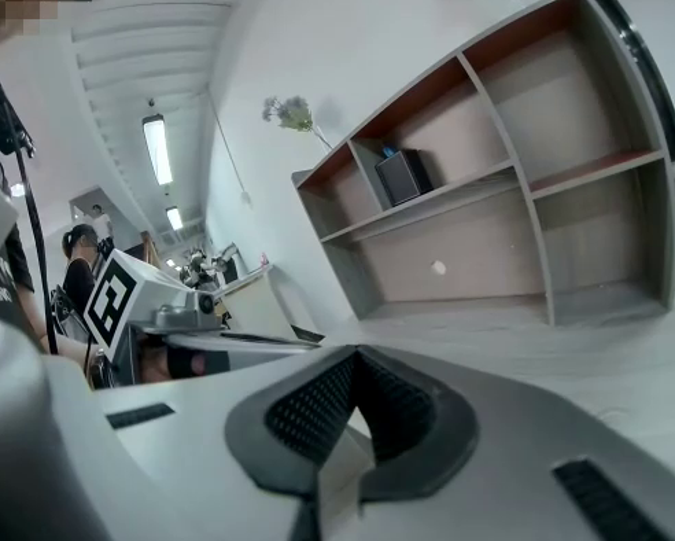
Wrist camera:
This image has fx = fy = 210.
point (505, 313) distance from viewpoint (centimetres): 29.4
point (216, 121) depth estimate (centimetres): 109.4
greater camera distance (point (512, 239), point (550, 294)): point (512, 239)
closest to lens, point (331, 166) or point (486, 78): point (486, 78)
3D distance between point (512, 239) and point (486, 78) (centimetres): 26.3
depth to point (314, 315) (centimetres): 113.6
